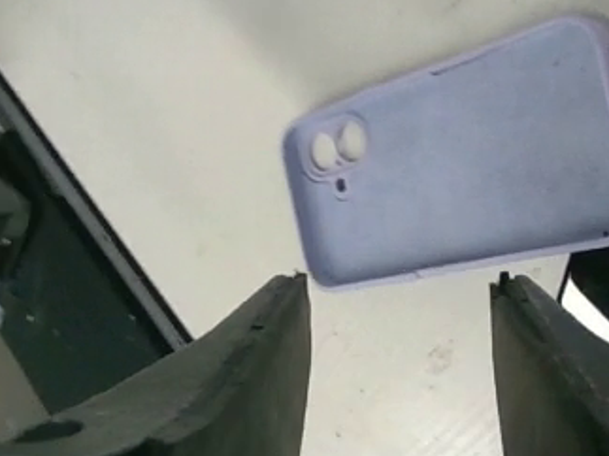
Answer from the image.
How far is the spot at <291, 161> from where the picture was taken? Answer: 32.8 cm.
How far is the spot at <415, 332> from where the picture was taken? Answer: 29.9 cm.
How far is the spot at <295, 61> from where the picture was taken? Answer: 31.9 cm.
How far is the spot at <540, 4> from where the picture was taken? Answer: 23.9 cm.
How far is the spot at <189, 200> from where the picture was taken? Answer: 38.4 cm.
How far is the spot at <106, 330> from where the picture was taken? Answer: 46.0 cm.
